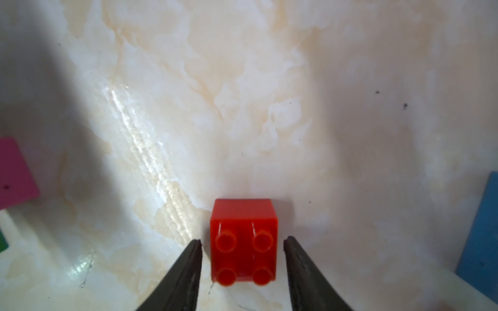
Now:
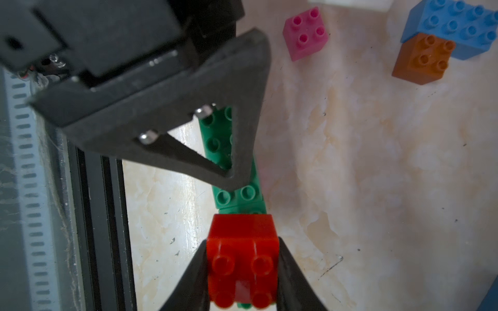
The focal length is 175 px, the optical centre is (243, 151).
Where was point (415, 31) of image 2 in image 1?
out of view
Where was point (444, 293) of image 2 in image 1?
[411, 231]
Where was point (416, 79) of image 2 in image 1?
out of view
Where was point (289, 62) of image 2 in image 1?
out of view
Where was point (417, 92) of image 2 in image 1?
out of view
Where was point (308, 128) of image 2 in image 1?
[69, 21]
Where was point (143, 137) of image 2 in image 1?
moved
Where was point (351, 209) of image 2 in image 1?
[217, 155]
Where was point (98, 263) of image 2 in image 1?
out of view
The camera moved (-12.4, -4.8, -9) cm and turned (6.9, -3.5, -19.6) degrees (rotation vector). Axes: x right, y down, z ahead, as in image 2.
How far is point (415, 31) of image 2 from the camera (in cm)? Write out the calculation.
Same point in image 1: out of view, so can't triangulate
Estimated depth ≈ 15.8 cm
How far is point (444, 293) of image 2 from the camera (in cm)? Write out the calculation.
Same point in image 1: (411, 231)
Lens distortion: small, but non-square pixels can throw off triangulation
Estimated depth ≈ 18.1 cm
